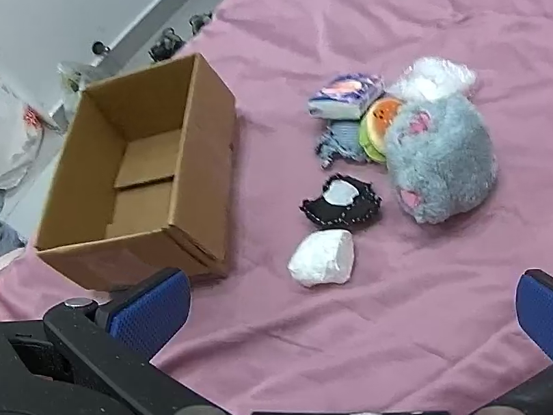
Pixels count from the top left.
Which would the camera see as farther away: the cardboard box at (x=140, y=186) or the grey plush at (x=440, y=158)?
The cardboard box
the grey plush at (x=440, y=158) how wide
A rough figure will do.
8 cm
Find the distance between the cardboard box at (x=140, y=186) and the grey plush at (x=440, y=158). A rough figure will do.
33 cm
